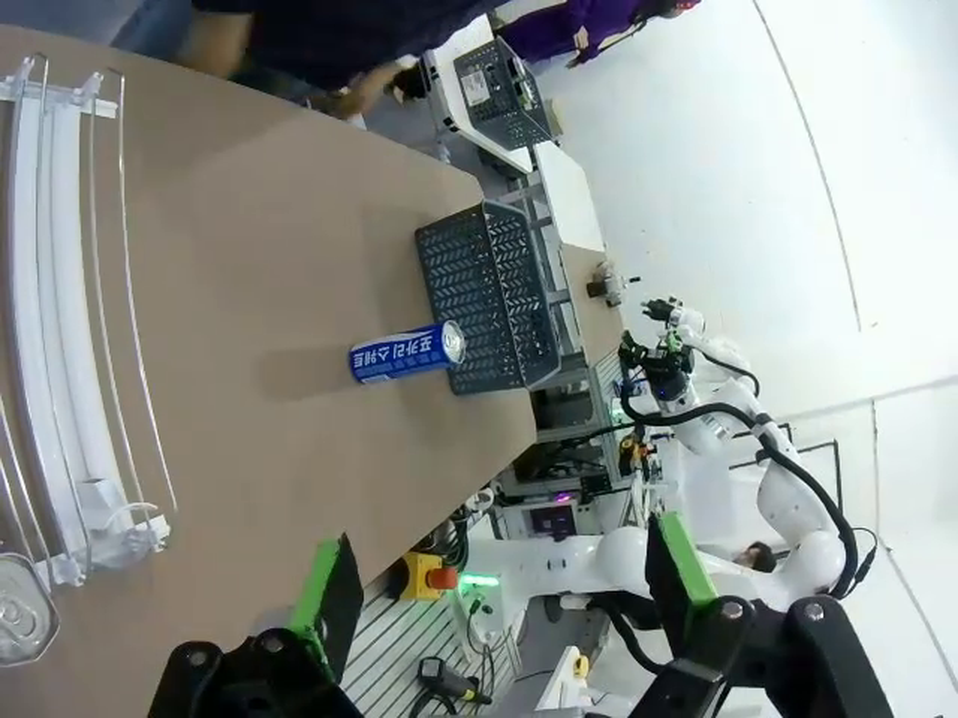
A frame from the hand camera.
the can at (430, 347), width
About 4.7 centimetres
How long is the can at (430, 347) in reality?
About 14.1 centimetres
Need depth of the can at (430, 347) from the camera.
About 60.2 centimetres
